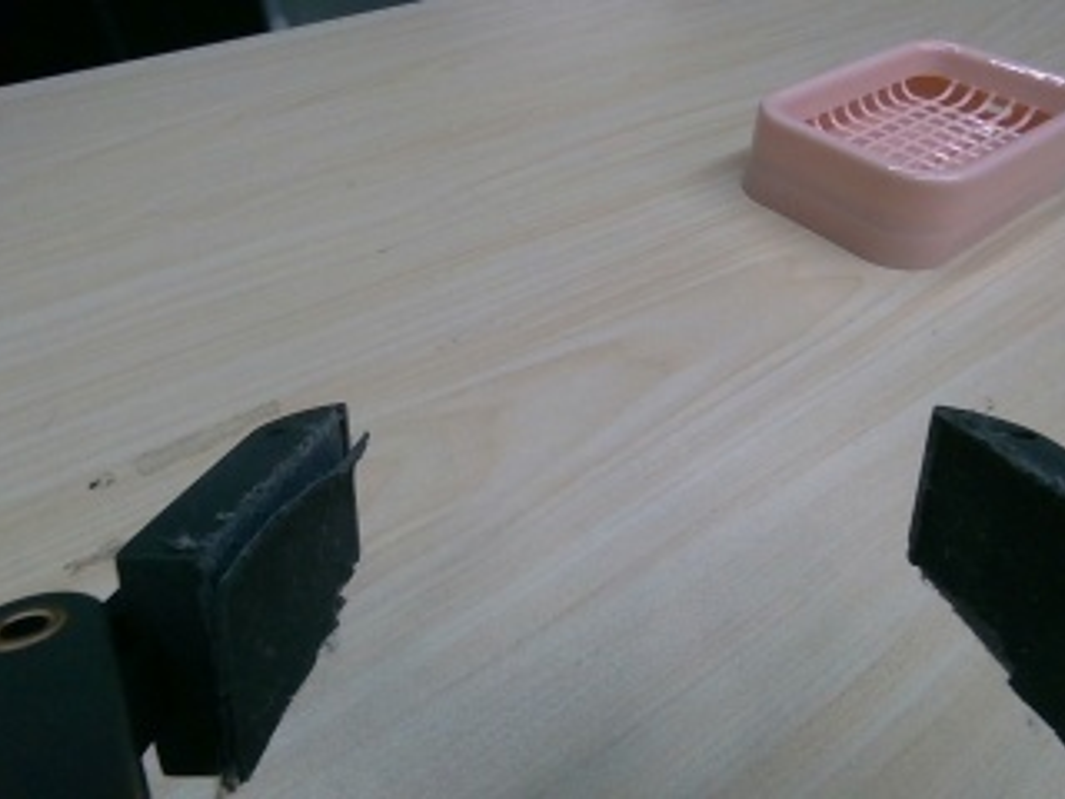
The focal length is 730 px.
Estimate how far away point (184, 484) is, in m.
0.191
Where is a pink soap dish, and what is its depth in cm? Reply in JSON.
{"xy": [923, 141], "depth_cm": 28.7}
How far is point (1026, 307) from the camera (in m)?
0.239
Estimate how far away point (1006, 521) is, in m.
0.079
